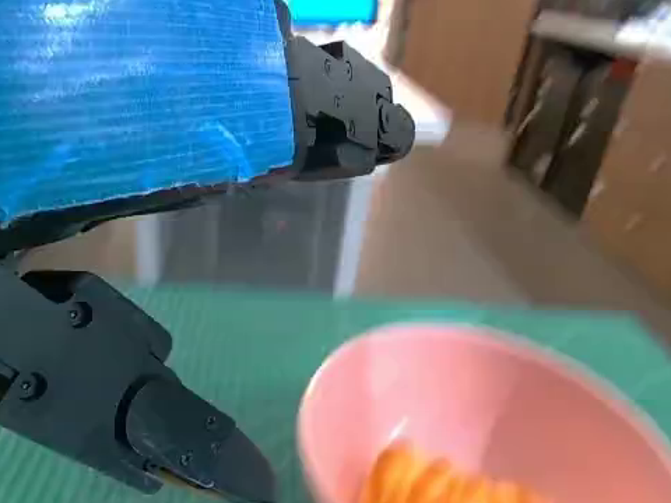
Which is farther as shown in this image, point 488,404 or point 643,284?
point 643,284

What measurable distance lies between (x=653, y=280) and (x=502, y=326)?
6.462ft

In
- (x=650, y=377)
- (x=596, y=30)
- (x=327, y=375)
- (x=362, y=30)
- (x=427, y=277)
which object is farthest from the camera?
(x=596, y=30)

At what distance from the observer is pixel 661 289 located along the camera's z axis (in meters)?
2.147

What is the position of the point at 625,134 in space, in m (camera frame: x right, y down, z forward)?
(1.249, -0.503, 2.461)

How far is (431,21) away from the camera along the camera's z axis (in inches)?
140.89

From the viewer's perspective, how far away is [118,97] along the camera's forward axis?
6.1 centimetres

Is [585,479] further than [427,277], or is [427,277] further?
[427,277]

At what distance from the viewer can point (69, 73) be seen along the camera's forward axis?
56mm

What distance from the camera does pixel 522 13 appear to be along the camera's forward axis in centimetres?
325.7

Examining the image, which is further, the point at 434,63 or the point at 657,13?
the point at 434,63

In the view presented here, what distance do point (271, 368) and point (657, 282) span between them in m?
2.162

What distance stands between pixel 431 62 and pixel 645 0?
4.236 ft

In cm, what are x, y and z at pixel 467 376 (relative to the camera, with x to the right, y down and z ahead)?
(8.7, 8.3, 36.8)

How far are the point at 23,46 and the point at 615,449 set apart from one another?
0.349m

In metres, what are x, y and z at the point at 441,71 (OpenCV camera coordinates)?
(0.679, -1.165, 3.645)

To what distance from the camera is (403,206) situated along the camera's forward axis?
2591 mm

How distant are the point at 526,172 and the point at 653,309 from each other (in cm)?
134.0

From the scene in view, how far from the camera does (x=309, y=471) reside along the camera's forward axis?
24.3 centimetres

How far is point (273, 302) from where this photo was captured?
53.0 centimetres

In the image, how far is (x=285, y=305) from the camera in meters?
0.528

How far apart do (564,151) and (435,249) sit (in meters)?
1.118

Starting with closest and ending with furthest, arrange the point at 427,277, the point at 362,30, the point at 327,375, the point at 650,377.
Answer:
the point at 327,375
the point at 650,377
the point at 362,30
the point at 427,277
